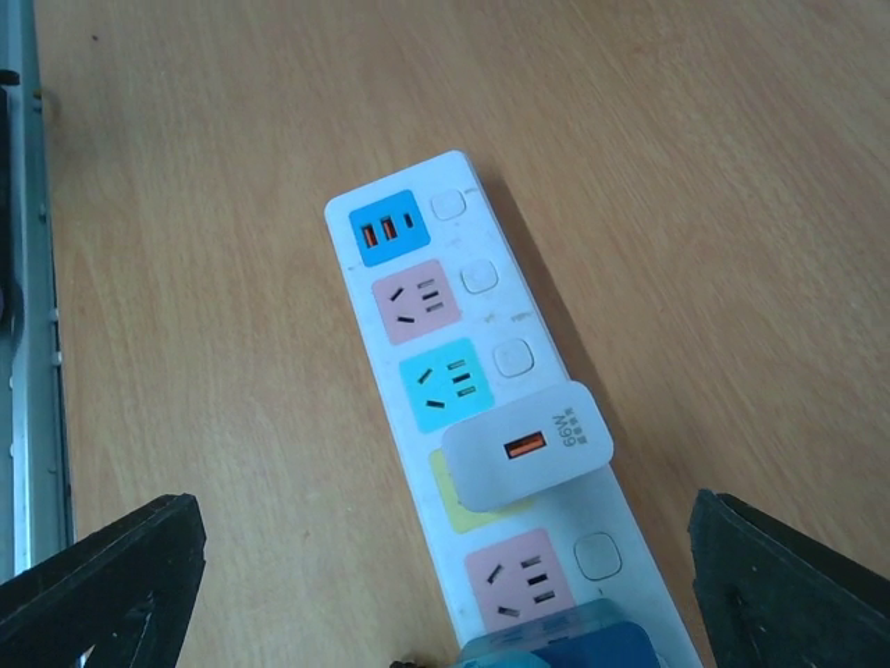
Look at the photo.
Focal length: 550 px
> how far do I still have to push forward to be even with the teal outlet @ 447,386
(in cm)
13
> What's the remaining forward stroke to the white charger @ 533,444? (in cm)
7
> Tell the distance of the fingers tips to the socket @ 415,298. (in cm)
16
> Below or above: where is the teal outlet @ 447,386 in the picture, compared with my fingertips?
Above.
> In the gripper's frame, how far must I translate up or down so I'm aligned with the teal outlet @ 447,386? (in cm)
down 5
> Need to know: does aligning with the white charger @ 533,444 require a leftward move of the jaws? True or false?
False.
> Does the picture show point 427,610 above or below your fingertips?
Below.
